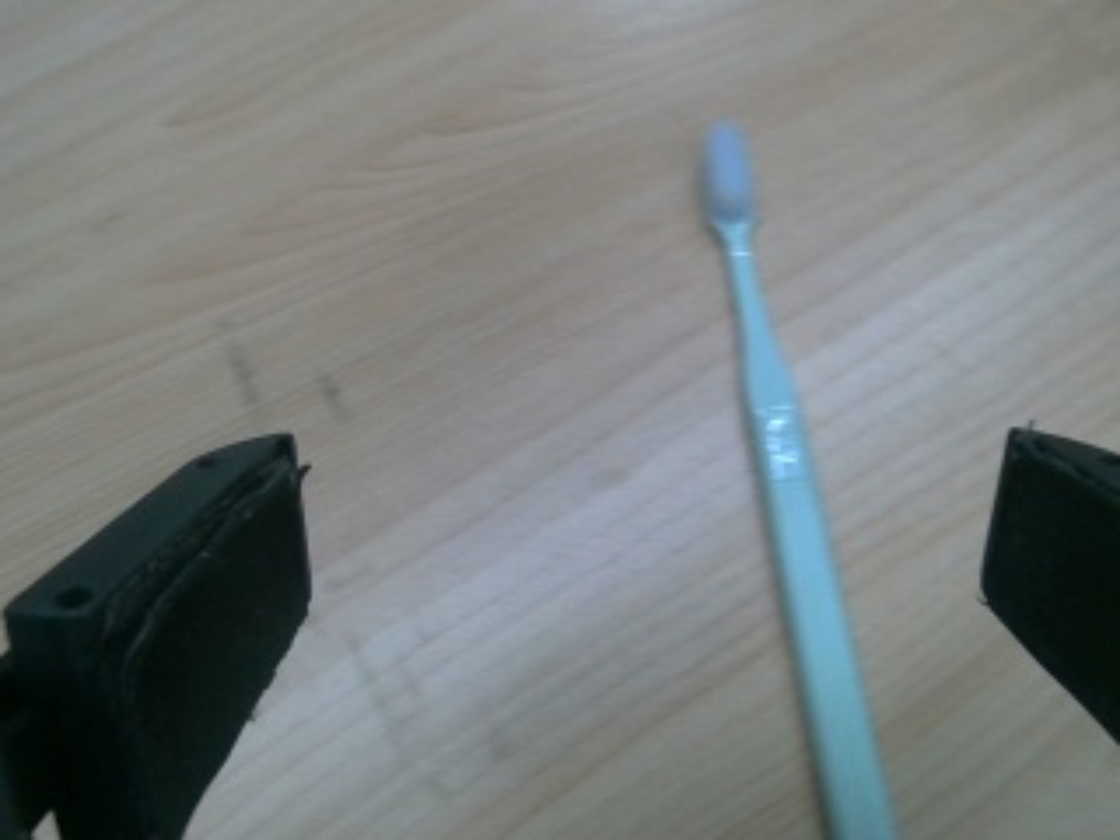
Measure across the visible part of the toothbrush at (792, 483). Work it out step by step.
Physical size ≈ 1.3 cm
Endpoints: (759, 490), (814, 479)
Apparent size = √((814 - 759)² + (490 - 479)²) = 56 px
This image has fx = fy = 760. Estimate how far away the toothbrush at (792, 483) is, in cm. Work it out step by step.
Depth = focal length · physical size / apparent size = 760 · 1.3 / 56 = 17.6 cm
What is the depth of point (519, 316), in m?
0.212
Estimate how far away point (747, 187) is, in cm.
21.3
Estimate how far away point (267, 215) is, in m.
0.233
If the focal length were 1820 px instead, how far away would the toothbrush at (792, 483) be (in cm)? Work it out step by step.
Depth = focal length · physical size / apparent size = 1820 · 1.3 / 56 = 42.2 cm
